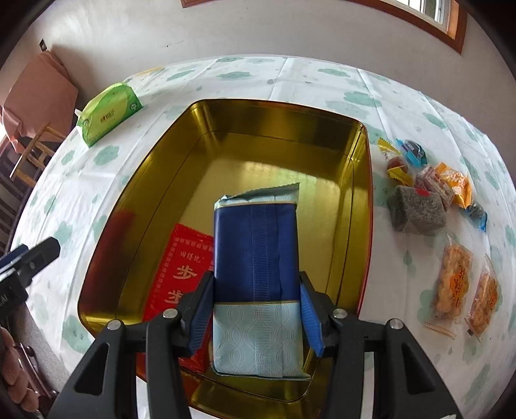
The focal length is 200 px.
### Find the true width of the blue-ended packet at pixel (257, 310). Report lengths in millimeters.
45 millimeters

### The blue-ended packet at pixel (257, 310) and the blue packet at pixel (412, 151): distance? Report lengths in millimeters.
228 millimeters

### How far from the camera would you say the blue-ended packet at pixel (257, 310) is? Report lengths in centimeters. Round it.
9 centimeters

